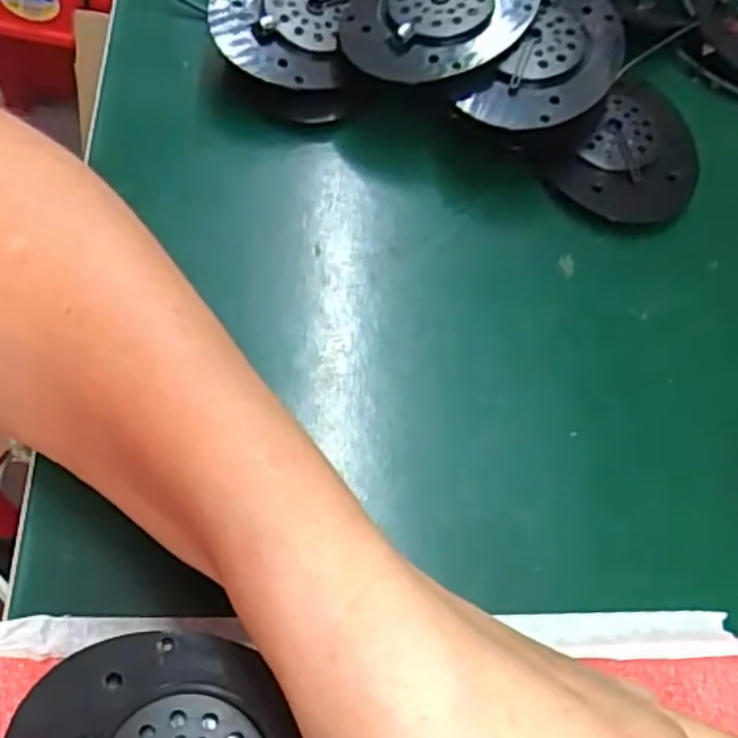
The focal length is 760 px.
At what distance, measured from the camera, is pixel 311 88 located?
31.7cm

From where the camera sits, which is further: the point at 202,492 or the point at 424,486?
the point at 424,486

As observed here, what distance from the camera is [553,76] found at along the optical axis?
1.039 feet

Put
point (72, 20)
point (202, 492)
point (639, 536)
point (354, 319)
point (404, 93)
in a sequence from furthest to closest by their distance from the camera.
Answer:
point (72, 20), point (404, 93), point (354, 319), point (639, 536), point (202, 492)

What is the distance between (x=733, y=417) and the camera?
28.5cm

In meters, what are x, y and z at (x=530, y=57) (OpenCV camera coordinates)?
(0.060, -0.117, 0.319)

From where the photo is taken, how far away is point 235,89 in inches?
12.52

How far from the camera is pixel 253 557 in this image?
153 millimetres

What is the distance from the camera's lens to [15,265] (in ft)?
0.642

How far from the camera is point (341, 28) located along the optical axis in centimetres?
32.8

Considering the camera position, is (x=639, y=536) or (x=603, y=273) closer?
(x=639, y=536)

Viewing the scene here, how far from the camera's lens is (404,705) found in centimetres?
13.7

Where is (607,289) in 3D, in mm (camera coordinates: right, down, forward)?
(90, -29, 307)

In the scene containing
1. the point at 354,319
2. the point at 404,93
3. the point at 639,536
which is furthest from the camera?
the point at 404,93

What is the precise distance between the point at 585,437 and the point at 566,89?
0.133 metres

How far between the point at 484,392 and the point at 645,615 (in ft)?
0.299

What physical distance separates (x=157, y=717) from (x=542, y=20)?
0.956ft

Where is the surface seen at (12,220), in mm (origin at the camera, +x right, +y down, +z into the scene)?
(-95, -39, 201)

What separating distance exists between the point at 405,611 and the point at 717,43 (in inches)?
12.67

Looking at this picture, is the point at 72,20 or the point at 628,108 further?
the point at 72,20

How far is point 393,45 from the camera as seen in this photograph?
317 mm

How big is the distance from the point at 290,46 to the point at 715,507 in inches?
9.23

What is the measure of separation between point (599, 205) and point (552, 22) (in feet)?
0.238
